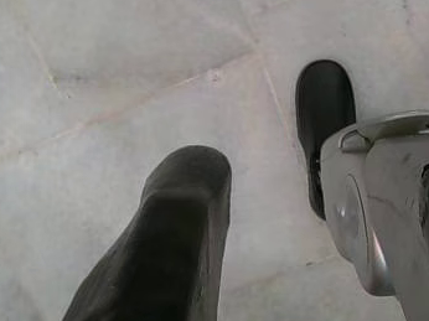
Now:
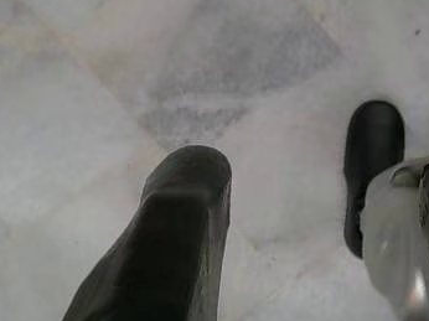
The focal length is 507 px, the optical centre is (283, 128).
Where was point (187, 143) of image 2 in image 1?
out of view
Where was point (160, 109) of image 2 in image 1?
out of view
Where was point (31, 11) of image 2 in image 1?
out of view
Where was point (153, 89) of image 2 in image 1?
out of view
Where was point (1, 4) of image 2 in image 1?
out of view
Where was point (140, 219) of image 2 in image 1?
on the gripper
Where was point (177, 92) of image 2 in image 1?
out of view
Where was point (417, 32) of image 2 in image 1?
out of view
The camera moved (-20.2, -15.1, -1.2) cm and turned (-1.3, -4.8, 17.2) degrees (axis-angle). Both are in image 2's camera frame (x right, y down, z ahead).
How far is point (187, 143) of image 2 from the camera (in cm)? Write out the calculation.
Same point in image 1: out of view, so can't triangulate
Depth by eye ~ 64.3 cm
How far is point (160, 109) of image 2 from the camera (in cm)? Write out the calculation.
Same point in image 1: out of view, so can't triangulate
Depth by eye ~ 64.0 cm
